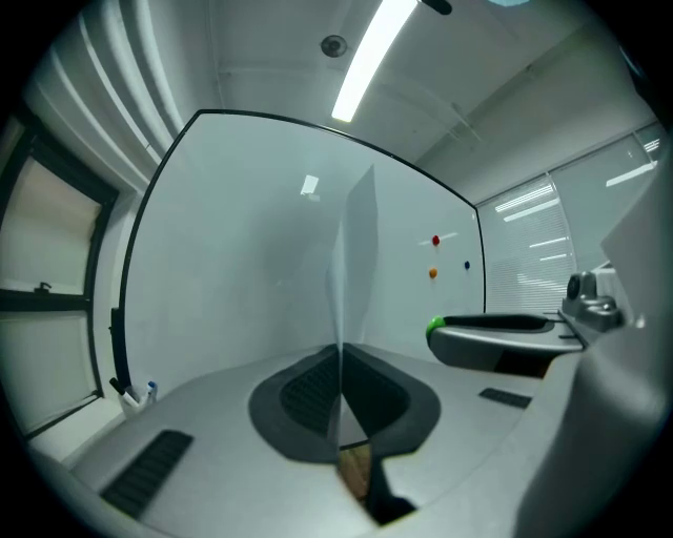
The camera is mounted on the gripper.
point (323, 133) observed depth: 0.376 metres
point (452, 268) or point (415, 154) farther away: Point (415, 154)
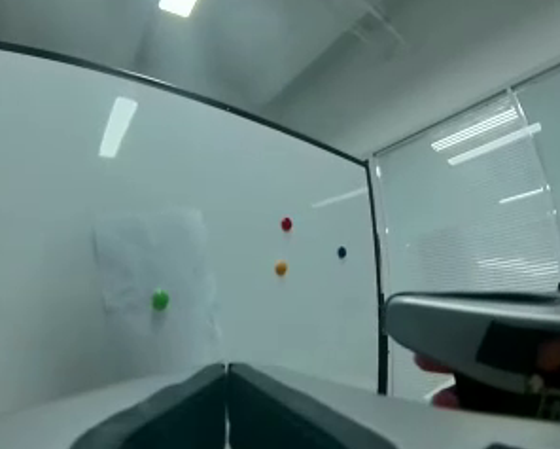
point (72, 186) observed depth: 0.403 metres
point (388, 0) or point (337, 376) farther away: Point (388, 0)
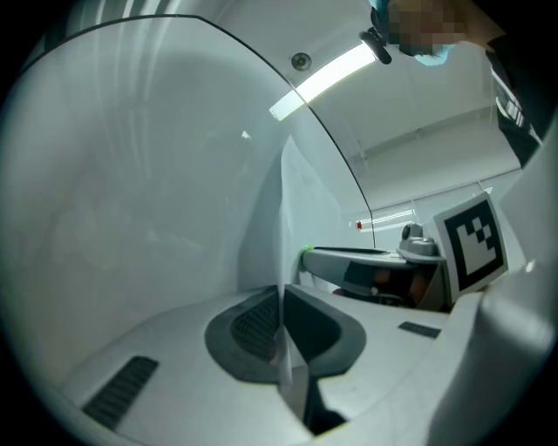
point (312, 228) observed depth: 0.184 metres
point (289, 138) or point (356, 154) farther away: Point (356, 154)
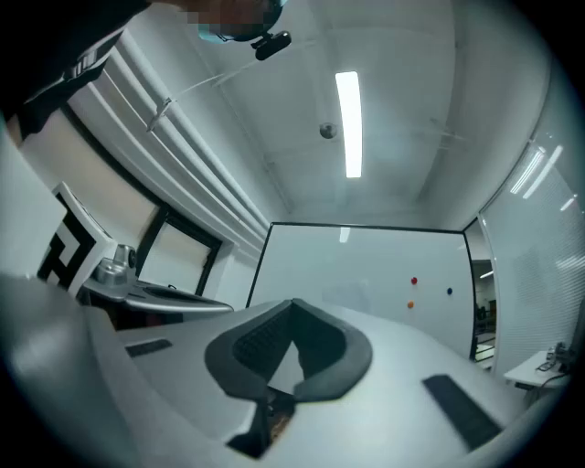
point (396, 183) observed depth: 2.050 metres
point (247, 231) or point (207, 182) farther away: Point (247, 231)
